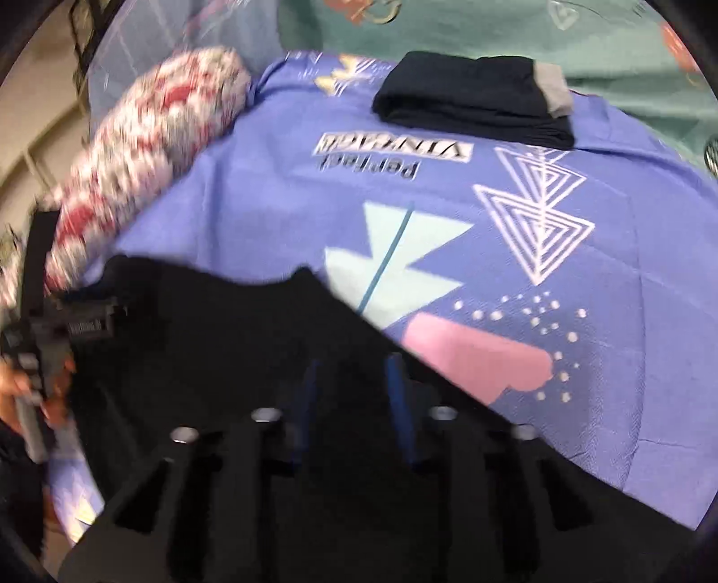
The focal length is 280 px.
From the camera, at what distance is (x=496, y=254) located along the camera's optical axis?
0.158 m

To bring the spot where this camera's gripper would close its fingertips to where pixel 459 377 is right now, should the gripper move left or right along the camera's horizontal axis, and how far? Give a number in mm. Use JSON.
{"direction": "right", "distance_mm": 51}

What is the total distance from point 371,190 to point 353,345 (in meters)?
0.126

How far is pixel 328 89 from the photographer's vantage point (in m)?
0.320

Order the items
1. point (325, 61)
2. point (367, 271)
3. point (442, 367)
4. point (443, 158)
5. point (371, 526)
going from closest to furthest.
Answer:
point (371, 526) → point (442, 367) → point (367, 271) → point (443, 158) → point (325, 61)

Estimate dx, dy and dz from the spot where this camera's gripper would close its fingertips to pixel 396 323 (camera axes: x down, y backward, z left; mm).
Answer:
(-20, -21, -22)

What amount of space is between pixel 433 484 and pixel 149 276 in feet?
0.803

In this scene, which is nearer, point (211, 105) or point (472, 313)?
point (472, 313)

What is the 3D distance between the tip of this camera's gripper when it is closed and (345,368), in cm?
0.6

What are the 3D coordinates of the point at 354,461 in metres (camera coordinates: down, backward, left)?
(0.068, -0.097, 0.000)

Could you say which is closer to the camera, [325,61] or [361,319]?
[361,319]

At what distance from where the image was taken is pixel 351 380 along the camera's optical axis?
12.5 cm

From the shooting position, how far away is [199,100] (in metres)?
0.331

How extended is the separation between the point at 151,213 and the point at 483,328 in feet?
1.344

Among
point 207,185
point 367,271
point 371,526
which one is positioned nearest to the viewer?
point 371,526

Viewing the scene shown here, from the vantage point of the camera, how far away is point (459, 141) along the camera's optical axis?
20.4cm

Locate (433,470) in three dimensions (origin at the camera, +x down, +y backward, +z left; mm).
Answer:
(46, -59, -20)

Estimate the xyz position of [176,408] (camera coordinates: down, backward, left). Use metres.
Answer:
(0.069, -0.128, 0.107)

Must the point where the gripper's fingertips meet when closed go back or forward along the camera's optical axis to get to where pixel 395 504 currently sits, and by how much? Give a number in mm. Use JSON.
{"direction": "back", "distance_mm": 37}

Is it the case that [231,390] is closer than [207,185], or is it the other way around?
[231,390]

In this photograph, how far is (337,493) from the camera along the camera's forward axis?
99 millimetres

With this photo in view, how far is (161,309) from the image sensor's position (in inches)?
6.54

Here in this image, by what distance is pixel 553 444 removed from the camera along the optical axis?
0.308 feet

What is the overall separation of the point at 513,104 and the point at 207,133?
48.3cm

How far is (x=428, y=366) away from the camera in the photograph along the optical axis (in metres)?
0.129

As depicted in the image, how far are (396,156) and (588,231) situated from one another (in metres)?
0.168

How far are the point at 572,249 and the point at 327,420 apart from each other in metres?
0.185
